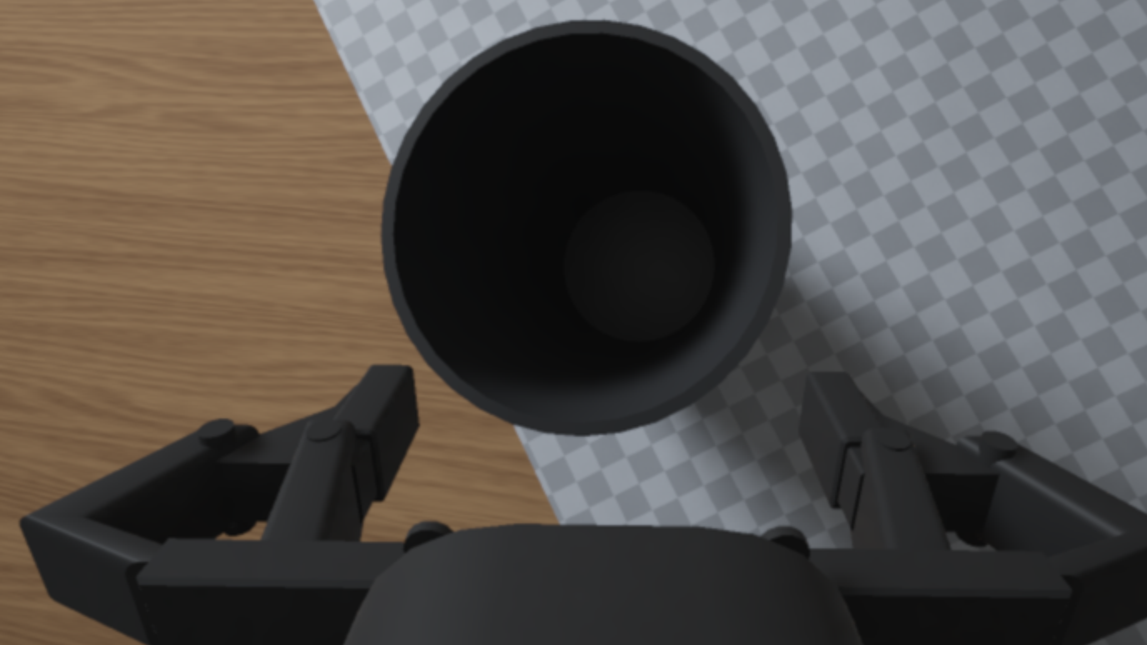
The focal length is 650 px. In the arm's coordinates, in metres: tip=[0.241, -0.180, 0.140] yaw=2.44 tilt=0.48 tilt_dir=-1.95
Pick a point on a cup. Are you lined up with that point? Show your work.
Cup: at (586, 227)
Going straight down, the gripper lands at: (649, 371)
Gap right in the picture ≈ -0.031 m
Gap up in the picture ≈ 0.049 m
Picture right, in the arm's axes = (cos(yaw), sin(yaw)) = (cos(2.44), sin(2.44)) = (-0.764, 0.645)
Picture up, in the arm's axes = (-sin(yaw), cos(yaw)) = (-0.645, -0.764)
Move = gap right · picture right + gap up · picture up = -0.031 · (-0.764, 0.645) + 0.049 · (-0.645, -0.764) = (-0.008, -0.057) m
Target = tip + move = (0.241, -0.180) + (-0.008, -0.057) = (0.233, -0.237) m
Length of the move = √((-0.008)² + (-0.057)²) = 0.058 m
Lined up (within 0.02 m)? 0.058 ≥ 0.02, so no
